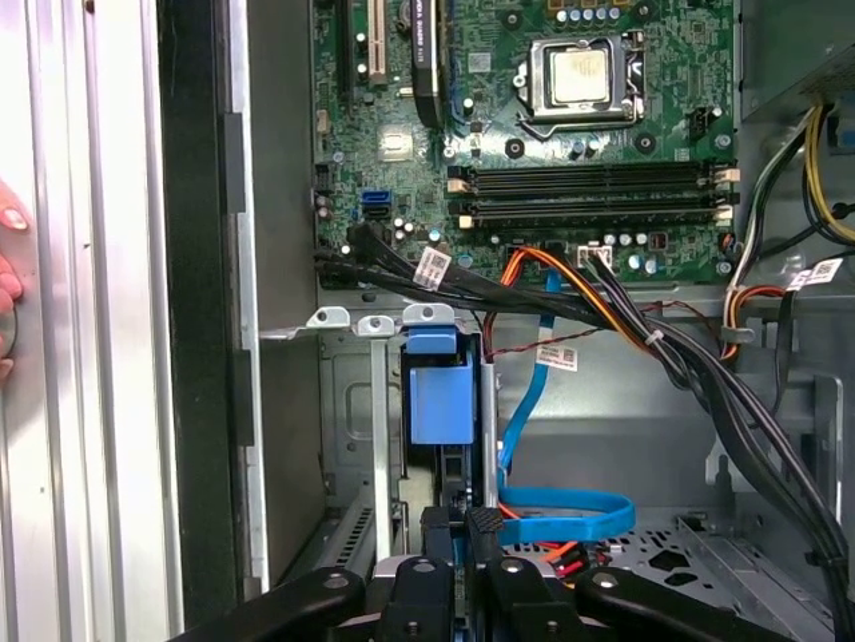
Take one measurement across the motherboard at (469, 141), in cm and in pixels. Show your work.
Physical span ≈ 24.6 cm
Endpoints: (315, 141), (735, 141)
Span in pixels = 735 - 315 = 420 px
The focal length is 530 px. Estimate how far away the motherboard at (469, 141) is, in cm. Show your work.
Depth = focal length × physical span / span in pixels = 530 × 24.6 / 420 = 31.0 cm
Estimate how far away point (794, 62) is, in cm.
26.3
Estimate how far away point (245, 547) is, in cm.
17.6
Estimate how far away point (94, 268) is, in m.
0.357
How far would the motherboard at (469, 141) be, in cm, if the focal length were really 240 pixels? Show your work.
Depth = focal length × physical span / span in pixels = 240 × 24.6 / 420 = 14.1 cm
